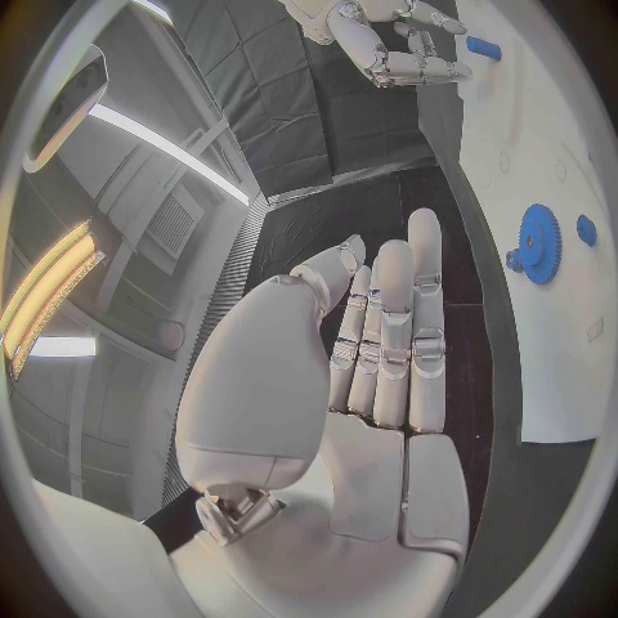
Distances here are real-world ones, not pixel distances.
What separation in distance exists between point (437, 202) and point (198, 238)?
2.092 m

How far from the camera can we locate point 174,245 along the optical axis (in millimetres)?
1409

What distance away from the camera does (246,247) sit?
1.405 m

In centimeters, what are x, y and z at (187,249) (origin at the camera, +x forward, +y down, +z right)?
(151.5, -51.0, -129.0)

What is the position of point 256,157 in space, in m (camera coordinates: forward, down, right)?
(1.053, -0.885, -0.395)

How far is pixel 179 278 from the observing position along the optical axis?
1431 millimetres

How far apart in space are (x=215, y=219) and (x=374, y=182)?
1.699 m

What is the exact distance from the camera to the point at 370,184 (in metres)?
1.011

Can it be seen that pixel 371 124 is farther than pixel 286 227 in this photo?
No

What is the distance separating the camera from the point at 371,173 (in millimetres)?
1043

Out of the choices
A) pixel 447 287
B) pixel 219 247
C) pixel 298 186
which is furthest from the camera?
pixel 219 247

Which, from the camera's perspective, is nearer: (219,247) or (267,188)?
(267,188)

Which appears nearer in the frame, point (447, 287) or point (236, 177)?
point (447, 287)

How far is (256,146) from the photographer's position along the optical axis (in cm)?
97.9

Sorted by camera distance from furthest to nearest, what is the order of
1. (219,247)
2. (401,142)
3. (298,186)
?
(219,247) > (298,186) > (401,142)

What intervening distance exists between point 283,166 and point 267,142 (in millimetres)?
194

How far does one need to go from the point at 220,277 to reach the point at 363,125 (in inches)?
57.80

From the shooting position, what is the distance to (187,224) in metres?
1.522

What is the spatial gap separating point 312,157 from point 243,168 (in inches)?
56.00

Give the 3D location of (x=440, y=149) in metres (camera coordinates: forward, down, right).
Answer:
(0.287, -0.310, 0.312)

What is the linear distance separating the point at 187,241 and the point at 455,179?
2.087 m

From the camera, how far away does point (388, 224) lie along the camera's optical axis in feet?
2.797

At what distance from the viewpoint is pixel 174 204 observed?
1372 mm
